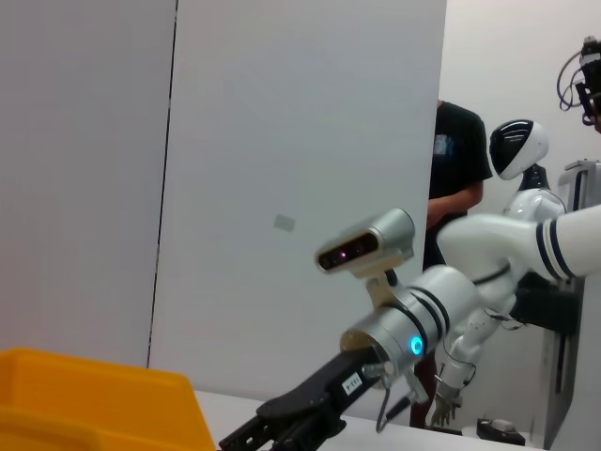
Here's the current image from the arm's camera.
[request] How much more distant than point column 427, row 176 is point column 524, row 172?
1: 63.2 cm 2: 223.3 cm 3: 33.6 cm 4: 118.8 cm
[reply] 4
[request] what is distance between point column 78, row 417 and point column 524, row 172
1: 723.3 cm 2: 360.6 cm 3: 179.8 cm
[reply] 3
[request] Estimate depth: point column 478, row 409.
1: 110.4 cm 2: 53.5 cm 3: 227.7 cm 4: 25.9 cm
[reply] 3
[request] how far away is point column 214, row 64 from the camera in this shot
1: 86.6 cm 2: 186.8 cm
[reply] 1
